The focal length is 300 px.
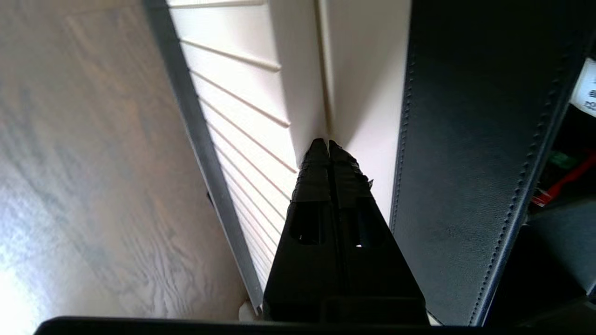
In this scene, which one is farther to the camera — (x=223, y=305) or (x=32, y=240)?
(x=223, y=305)

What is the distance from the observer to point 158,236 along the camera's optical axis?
577 millimetres

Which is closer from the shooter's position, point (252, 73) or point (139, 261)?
point (252, 73)

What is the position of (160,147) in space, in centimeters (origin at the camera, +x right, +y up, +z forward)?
(-24.1, 3.6, 51.5)

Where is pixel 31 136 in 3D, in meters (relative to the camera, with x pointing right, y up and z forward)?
(-0.380, 0.045, 0.418)

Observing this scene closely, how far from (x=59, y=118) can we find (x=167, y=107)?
0.482 feet

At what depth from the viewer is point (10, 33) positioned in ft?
1.217

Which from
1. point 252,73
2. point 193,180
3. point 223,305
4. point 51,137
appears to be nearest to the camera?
point 252,73

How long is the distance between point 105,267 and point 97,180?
17.7cm

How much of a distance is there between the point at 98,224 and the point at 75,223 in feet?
0.103

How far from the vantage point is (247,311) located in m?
0.735

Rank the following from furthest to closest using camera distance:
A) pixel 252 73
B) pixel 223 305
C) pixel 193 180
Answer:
pixel 223 305 → pixel 193 180 → pixel 252 73

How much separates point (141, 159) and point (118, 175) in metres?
0.044

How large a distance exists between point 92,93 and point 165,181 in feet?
0.598

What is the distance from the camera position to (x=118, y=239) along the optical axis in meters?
0.538

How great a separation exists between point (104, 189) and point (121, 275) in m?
0.185

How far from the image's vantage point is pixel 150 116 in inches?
19.23

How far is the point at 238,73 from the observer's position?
152mm

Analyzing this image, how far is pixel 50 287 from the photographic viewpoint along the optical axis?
50.6 centimetres

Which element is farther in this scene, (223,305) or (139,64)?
(223,305)

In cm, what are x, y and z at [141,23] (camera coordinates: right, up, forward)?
(-22.9, 21.1, 42.9)

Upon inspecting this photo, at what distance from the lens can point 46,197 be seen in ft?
1.491

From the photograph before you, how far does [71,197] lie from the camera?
47.2cm
